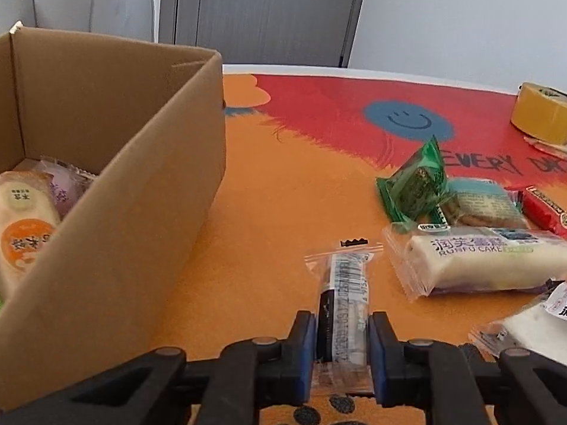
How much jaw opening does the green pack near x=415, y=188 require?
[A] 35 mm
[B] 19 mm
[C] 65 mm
A
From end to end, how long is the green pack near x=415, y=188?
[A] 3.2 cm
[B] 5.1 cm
B
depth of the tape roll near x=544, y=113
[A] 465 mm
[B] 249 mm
A
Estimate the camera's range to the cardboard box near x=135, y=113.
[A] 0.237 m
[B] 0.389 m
A
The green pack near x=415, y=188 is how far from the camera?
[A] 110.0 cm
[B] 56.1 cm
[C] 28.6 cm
C
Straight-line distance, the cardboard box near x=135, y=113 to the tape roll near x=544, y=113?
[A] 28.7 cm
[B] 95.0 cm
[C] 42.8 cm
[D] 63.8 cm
C
